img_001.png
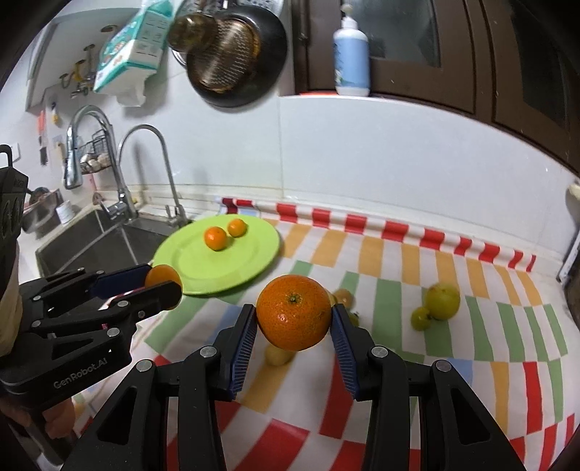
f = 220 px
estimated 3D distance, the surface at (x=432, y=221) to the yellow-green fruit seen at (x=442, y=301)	19.4 centimetres
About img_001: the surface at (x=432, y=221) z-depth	35.2 centimetres
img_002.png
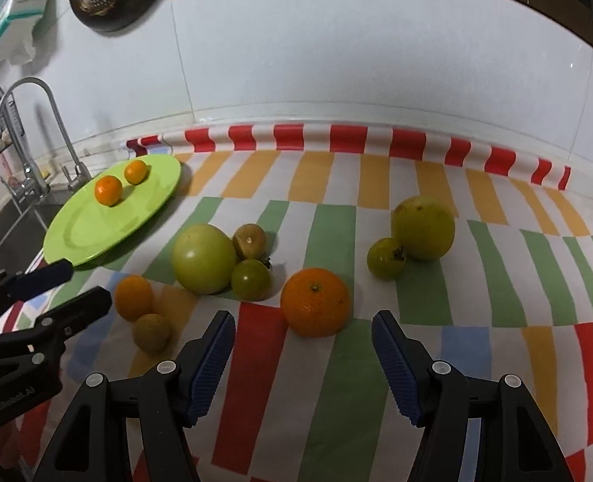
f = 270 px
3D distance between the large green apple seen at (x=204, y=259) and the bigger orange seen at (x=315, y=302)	7.7 centimetres
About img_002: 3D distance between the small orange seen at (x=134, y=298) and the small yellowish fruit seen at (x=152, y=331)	3.1 centimetres
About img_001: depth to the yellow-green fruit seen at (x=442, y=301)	21.5 centimetres
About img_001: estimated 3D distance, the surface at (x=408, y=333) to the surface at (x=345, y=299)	9.0 centimetres
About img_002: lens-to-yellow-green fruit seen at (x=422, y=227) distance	16.4 centimetres
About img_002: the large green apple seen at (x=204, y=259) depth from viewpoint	16.5 centimetres
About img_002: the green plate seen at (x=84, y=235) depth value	25.0 centimetres
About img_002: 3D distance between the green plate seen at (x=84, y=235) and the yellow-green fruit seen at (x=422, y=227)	35.6 centimetres
